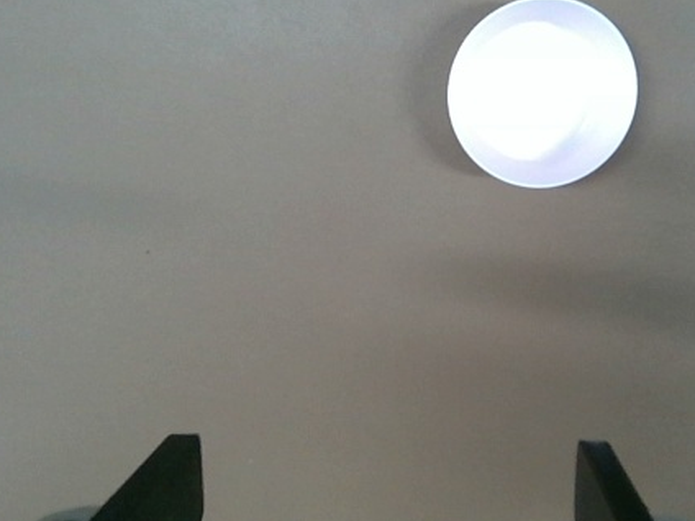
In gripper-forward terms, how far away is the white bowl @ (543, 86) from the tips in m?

0.285 m forward.

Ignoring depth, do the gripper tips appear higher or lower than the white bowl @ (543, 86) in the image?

The gripper tips are lower in the image.

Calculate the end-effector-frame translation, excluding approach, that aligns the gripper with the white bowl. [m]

0.088 m to the right and 0.141 m up, roughly.

